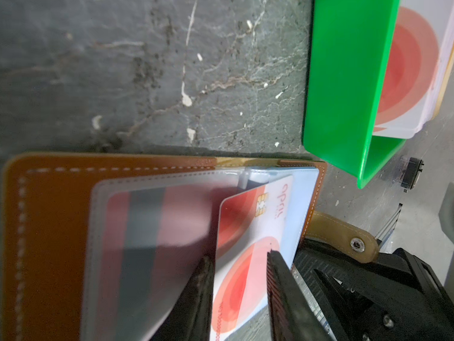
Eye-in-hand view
Query: Along the gripper's pointing direction, would the green plastic tray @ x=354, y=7 lie beyond a 95 mm advance? Yes or no?
Result: No.
Query: Gripper-to-green plastic tray alignment offset, please. Reply in plain English.
Result: In the wrist camera view, aligning the jaws with the green plastic tray takes a move of 51 mm to the right and 101 mm up.
